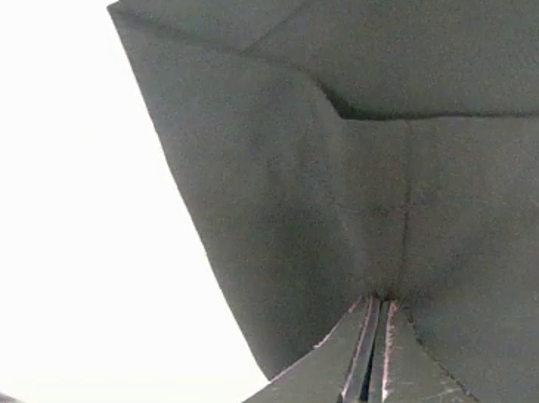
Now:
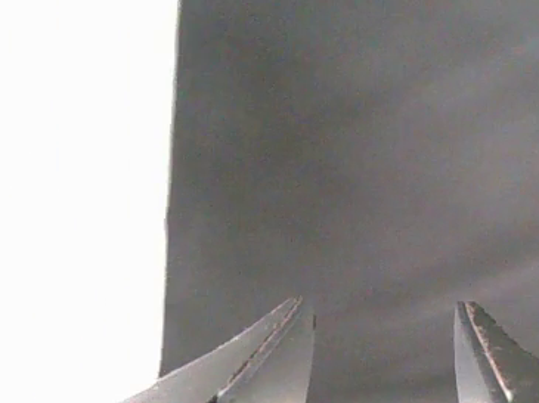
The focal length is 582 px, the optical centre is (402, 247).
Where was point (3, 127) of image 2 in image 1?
out of view
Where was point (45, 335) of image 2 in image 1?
out of view
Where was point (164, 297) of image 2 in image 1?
out of view
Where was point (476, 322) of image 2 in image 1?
on the gripper
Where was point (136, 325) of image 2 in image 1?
out of view
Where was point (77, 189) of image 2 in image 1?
out of view
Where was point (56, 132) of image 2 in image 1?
out of view
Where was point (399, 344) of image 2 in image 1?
out of view
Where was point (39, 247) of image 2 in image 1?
out of view
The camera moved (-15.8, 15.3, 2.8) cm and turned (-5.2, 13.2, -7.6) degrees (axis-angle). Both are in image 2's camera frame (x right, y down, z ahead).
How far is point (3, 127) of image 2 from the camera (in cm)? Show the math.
In image 1: out of view, so can't triangulate
Estimated depth ≈ 19.3 cm
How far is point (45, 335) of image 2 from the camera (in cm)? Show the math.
In image 1: out of view, so can't triangulate
Estimated depth ≈ 24.6 cm
